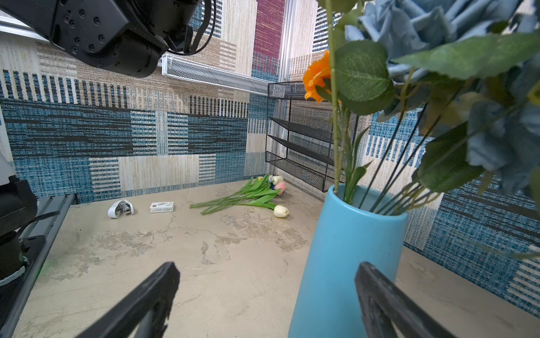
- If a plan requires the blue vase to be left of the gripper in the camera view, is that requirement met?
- no
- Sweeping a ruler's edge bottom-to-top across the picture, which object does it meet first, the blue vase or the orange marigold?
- the blue vase
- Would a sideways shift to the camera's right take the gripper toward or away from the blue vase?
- toward
